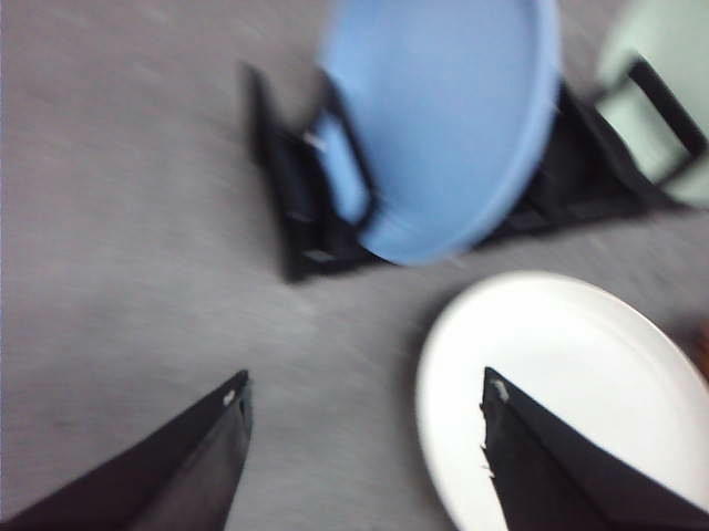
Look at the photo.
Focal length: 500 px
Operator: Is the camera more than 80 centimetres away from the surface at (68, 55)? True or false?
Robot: false
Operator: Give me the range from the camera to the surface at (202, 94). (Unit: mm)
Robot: 422 millimetres, roughly.
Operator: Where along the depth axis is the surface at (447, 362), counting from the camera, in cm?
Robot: It's roughly 32.7 centimetres from the lens.
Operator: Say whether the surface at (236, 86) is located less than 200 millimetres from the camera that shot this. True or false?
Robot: false
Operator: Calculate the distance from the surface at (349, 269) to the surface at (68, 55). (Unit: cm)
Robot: My estimate is 29.7 centimetres.
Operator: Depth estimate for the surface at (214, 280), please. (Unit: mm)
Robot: The camera is 340 millimetres from the surface at (214, 280).
